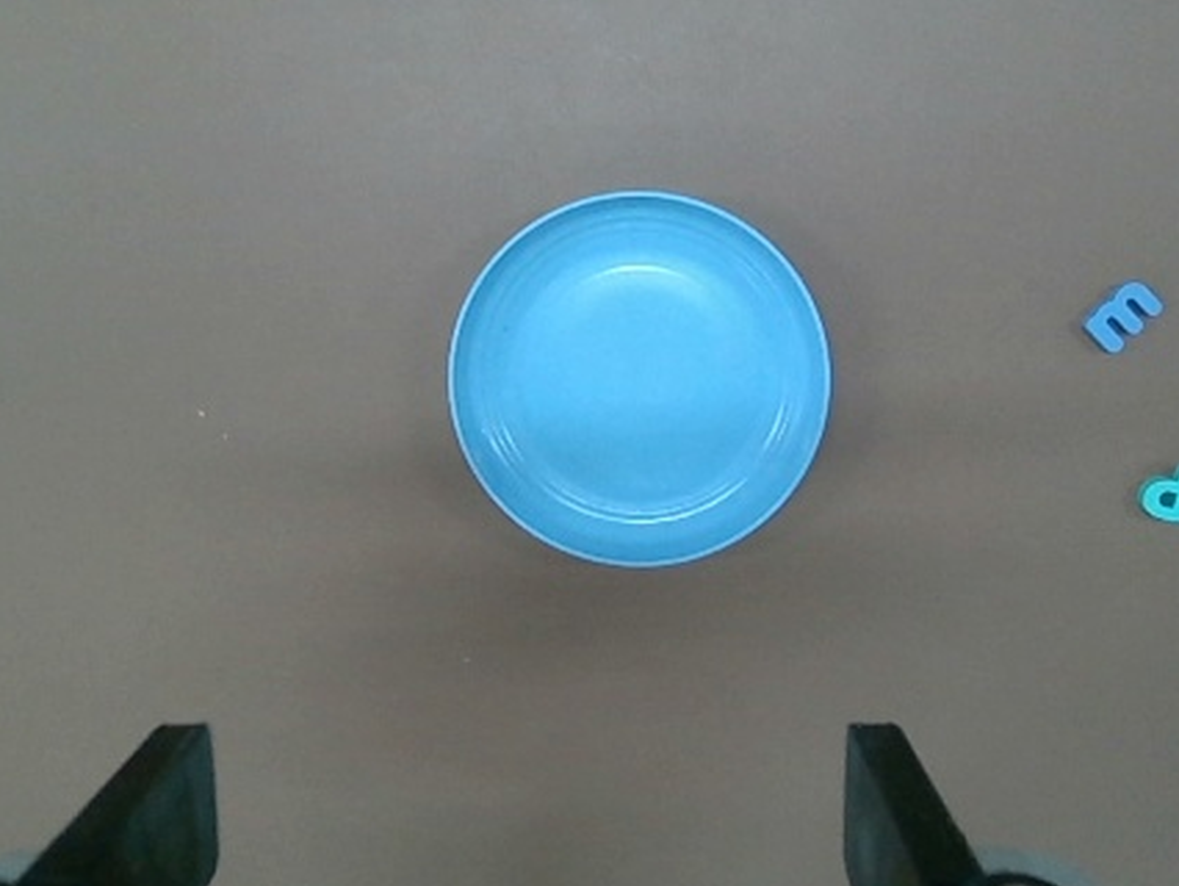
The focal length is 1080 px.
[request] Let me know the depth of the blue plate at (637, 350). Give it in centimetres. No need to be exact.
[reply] Approximately 57 centimetres
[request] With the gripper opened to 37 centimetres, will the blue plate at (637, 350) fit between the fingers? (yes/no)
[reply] Yes
